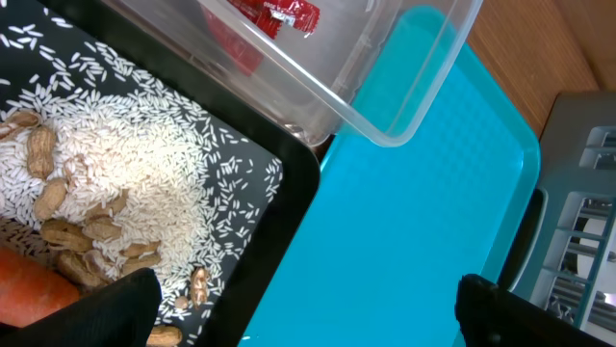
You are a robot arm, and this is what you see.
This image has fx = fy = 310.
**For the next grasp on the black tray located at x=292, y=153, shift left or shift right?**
left

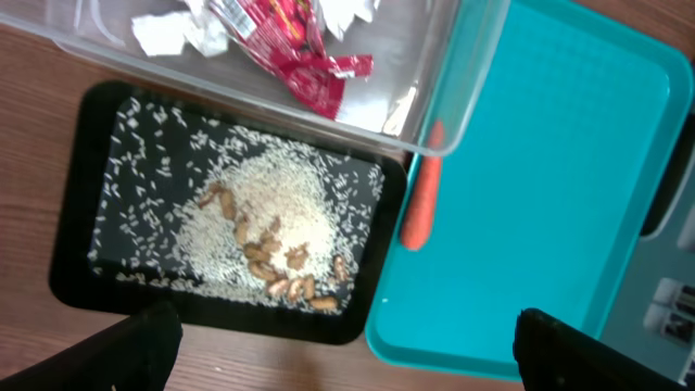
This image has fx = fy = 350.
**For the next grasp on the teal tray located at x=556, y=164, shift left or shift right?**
right

